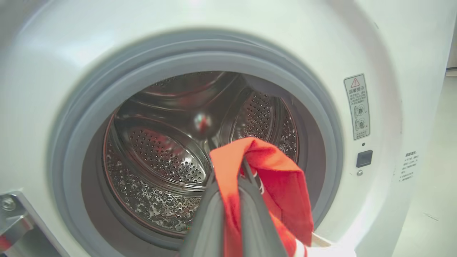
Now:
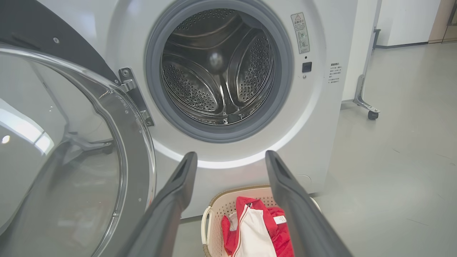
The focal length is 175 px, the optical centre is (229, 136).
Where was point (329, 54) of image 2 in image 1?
[405, 141]
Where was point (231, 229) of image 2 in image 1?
out of view
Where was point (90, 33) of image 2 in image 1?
out of view
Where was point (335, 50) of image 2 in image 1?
[415, 133]
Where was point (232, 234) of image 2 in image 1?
out of view
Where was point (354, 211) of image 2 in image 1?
out of view
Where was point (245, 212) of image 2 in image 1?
out of view
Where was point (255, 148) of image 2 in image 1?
out of view
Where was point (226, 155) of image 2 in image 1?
out of view
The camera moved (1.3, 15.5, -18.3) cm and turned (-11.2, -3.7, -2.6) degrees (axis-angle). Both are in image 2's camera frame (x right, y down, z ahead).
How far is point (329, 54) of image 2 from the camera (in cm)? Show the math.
In image 1: (405, 141)
Lens distortion: too large to triangulate
Depth by eye ≈ 37.6 cm
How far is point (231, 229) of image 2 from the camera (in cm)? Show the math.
In image 1: out of view, so can't triangulate
Depth by eye ≈ 51.4 cm
